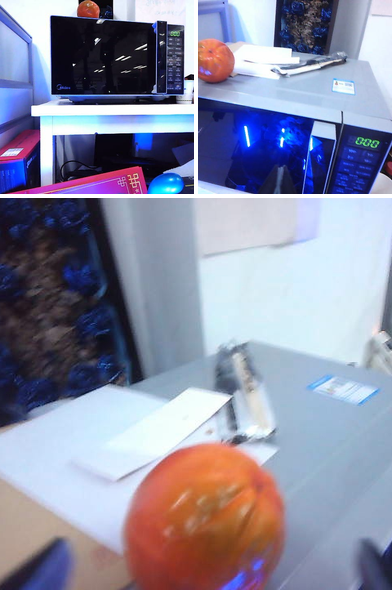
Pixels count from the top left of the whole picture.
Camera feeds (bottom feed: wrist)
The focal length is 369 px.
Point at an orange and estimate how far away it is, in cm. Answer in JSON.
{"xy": [205, 517], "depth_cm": 14.5}
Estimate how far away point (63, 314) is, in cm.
51.6
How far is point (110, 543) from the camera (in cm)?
21.6
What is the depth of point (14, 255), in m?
0.479
